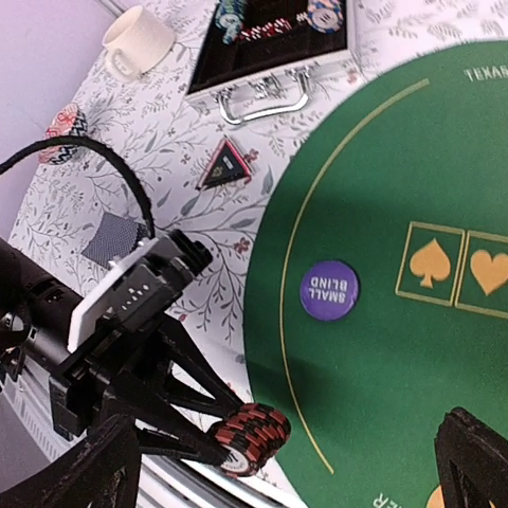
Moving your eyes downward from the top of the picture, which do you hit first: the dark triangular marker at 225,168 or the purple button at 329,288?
The dark triangular marker

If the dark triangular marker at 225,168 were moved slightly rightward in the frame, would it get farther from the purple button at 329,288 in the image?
No

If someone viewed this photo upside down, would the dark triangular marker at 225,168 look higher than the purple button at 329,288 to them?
No

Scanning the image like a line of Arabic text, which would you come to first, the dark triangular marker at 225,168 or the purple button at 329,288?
The purple button

